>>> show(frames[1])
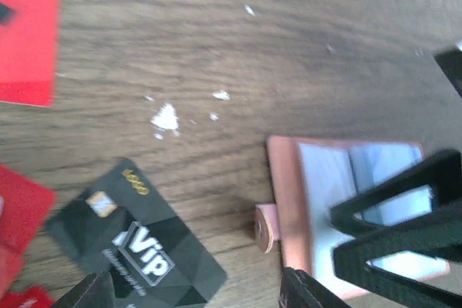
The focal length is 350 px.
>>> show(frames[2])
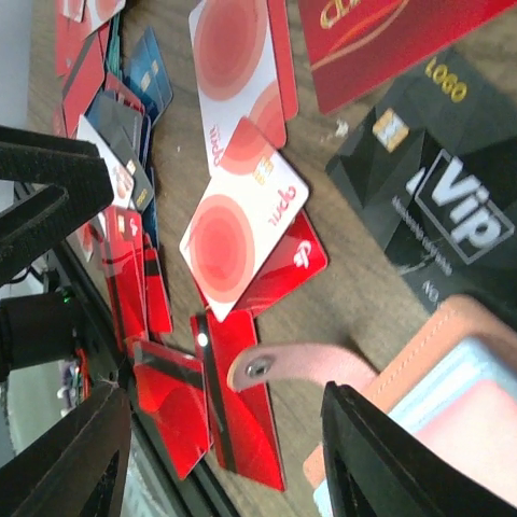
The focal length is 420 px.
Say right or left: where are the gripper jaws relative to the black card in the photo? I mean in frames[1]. right
